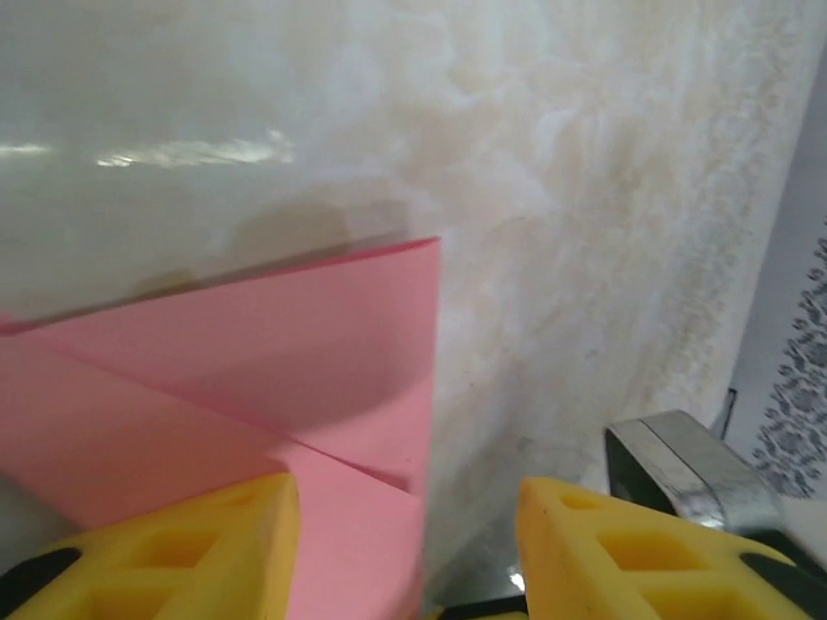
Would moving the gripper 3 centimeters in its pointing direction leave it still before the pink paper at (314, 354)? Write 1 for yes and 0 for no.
0
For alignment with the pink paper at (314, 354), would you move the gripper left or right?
left
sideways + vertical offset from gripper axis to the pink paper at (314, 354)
left 1.8 centimeters; up 2.3 centimeters
